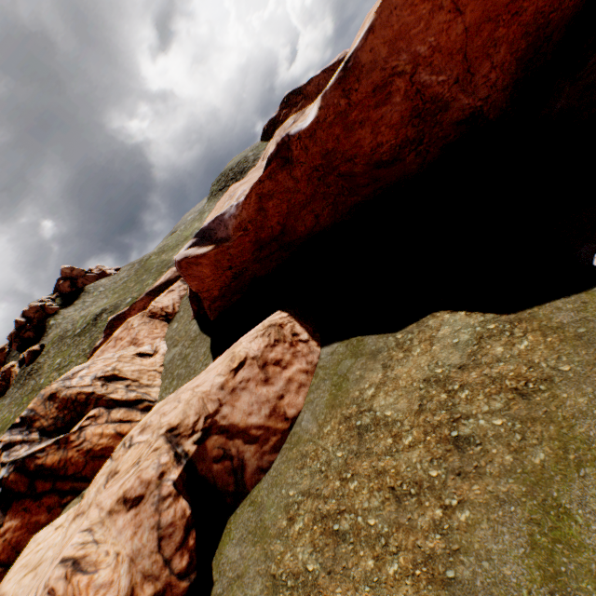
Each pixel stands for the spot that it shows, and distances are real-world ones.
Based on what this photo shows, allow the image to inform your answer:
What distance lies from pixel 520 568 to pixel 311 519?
530 cm

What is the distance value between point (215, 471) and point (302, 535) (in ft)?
13.6

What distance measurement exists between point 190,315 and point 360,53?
944 inches

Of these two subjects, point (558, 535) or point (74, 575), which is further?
point (74, 575)

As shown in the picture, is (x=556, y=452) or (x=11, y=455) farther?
(x=11, y=455)

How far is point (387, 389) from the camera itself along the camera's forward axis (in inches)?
407

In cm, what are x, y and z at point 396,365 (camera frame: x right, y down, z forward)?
(354, 243, 1073)

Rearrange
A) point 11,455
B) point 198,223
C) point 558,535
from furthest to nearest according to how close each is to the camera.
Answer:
point 198,223, point 11,455, point 558,535

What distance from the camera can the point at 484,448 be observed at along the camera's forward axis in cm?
754

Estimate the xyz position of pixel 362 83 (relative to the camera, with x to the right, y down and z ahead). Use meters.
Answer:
(2.87, -9.51, 13.20)

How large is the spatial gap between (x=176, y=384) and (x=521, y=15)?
27.9m

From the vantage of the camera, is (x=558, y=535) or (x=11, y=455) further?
(x=11, y=455)

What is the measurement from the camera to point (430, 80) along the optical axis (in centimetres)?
1355

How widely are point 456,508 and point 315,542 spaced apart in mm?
4129

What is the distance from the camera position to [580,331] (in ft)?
25.6

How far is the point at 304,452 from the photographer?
1091 centimetres

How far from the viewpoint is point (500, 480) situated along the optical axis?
22.8 feet

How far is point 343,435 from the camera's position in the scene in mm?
10328

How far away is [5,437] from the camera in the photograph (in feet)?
61.6

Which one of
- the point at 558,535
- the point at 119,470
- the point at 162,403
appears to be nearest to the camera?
the point at 558,535

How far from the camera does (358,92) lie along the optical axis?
1345 cm

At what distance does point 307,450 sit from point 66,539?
411 inches

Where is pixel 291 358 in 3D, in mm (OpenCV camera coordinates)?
(-320, 2794, 13648)
